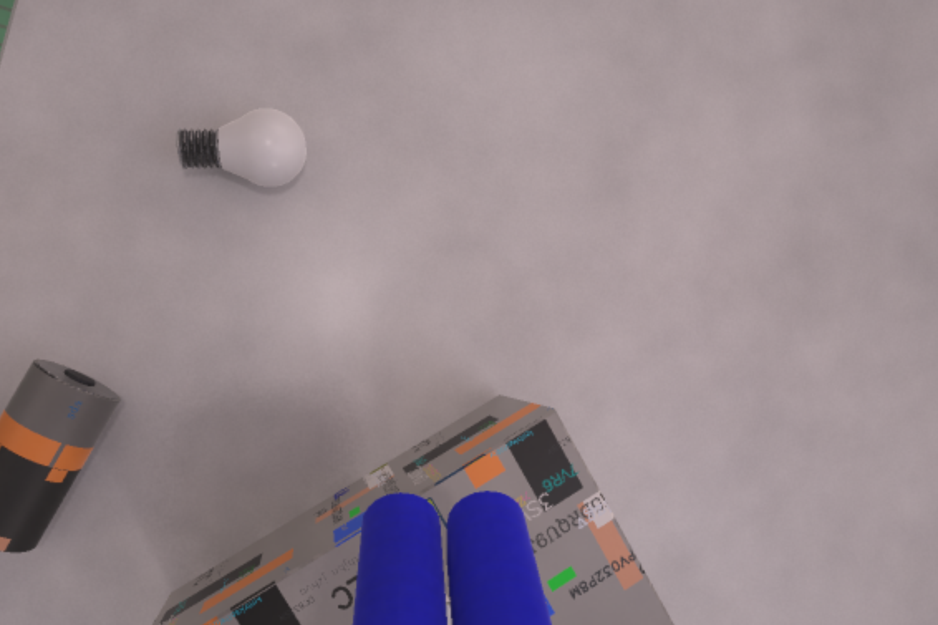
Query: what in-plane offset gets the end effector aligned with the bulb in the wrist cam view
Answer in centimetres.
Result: left: 5.2cm, then up: 4.8cm
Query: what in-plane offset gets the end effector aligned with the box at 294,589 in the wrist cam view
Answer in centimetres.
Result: left: 3.5cm, then down: 4.7cm
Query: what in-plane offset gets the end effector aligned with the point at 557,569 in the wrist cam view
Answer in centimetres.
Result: right: 3.3cm, then down: 5.0cm
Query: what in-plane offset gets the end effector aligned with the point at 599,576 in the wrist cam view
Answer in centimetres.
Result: right: 4.4cm, then down: 5.3cm
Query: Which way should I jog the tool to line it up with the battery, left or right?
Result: left
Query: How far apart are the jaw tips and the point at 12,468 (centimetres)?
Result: about 13.9cm
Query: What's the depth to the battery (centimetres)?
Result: about 19.2cm
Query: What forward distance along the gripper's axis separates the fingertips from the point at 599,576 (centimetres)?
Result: about 5.0cm
